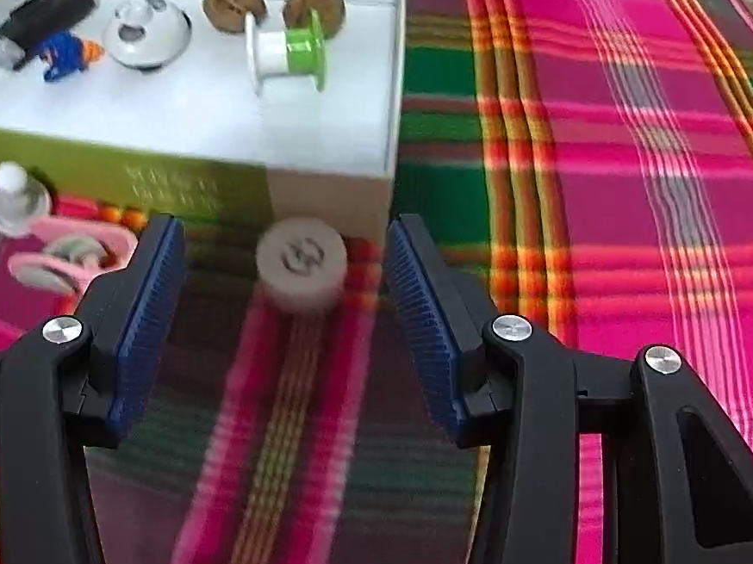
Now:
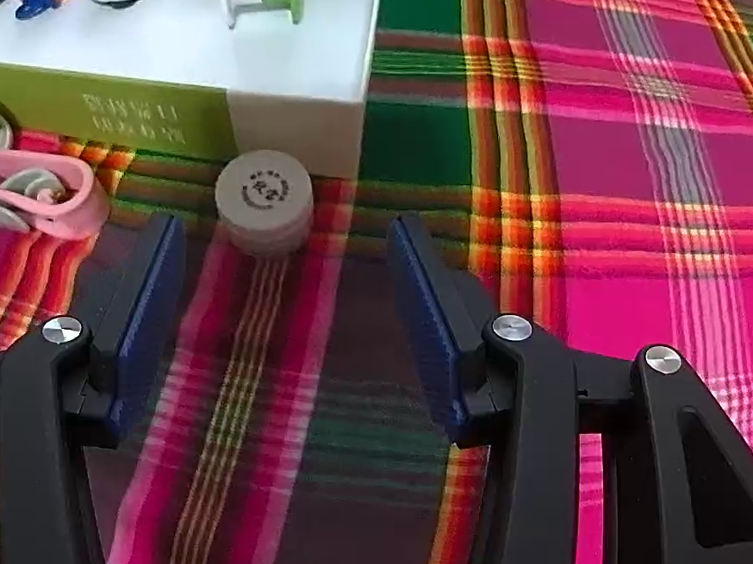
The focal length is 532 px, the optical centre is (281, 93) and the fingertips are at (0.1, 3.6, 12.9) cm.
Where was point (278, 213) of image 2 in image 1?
[316, 278]
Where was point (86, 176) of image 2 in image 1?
[130, 244]
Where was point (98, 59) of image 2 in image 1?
[132, 127]
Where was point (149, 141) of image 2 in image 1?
[187, 208]
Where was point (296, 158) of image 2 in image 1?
[330, 224]
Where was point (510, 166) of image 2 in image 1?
[525, 222]
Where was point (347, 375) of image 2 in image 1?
[381, 420]
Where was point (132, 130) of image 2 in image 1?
[171, 198]
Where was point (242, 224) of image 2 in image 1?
[282, 288]
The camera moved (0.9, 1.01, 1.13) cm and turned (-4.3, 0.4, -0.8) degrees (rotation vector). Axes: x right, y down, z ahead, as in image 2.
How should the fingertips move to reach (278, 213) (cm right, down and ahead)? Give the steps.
In image 1: (316, 278)
Lens distortion: small
Without the rotation = (316, 278) rotated by (4.3, -0.4, 0.8) degrees = (309, 235)
Disparity in x = 309 - 278 = 31 px
Pixels from centre = 309 - 281 = 28 px
Depth = (focal length * move right - pixels from centre * move ahead) / disparity = (532 * 0.9 - 28 * 1.13) / 31 = (478.8 - 31.64) / 31 = 447.16 / 31 = 14.4 cm
Right of the camera = (x - centre x) * depth / focal length = (278 - 281) * 14.4 / 532 = -0.1 cm
Down from the camera = (y - centre y) * depth / focal length = (213 - 93) * 14.4 / 532 = 3.2 cm
From the fingertips = (right, down, depth) - fingertips = (-0.1, 3.2, 14.4) - (0.1, 3.6, 12.9) = (-0.2, -0.4, 1.5) cm
Between the fingers? no
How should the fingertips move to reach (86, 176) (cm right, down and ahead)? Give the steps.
In image 1: (130, 244)
Lens distortion: small
Without the rotation = (130, 244) rotated by (4.3, -0.4, 0.8) degrees = (127, 200)
Disparity in x = 127 - 86 = 41 px
Pixels from centre = 127 - 281 = -154 px
Depth = (focal length * move right - pixels from centre * move ahead) / disparity = (532 * 0.9 - (-154) * 1.13) / 41 = (478.8 - (-174.02)) / 41 = 652.82 / 41 = 15.9 cm
Right of the camera ≈ -6.2 cm
Down from the camera ≈ 2.6 cm
From the fingertips = (right, down, depth) - fingertips = (-6.2, 2.6, 15.9) - (0.1, 3.6, 12.9) = (-6.3, -1.0, 3.0) cm
Between the fingers? no
